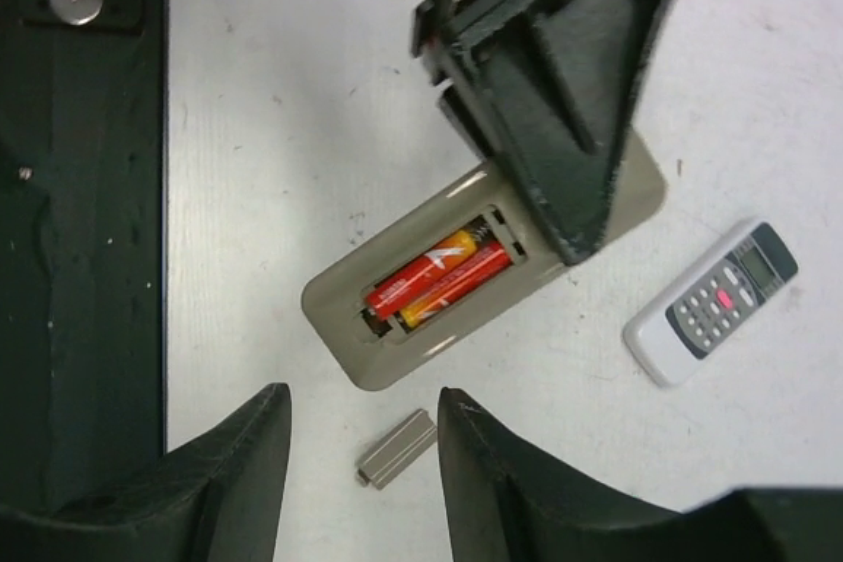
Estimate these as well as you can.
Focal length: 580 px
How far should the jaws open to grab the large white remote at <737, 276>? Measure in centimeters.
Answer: 5.2 cm
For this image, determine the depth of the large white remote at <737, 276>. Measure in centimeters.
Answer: 38.9 cm
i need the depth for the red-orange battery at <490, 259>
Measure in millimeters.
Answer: 199 mm
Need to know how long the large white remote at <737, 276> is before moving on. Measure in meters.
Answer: 0.132 m
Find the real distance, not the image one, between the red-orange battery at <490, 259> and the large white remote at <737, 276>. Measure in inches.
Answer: 11.1 in
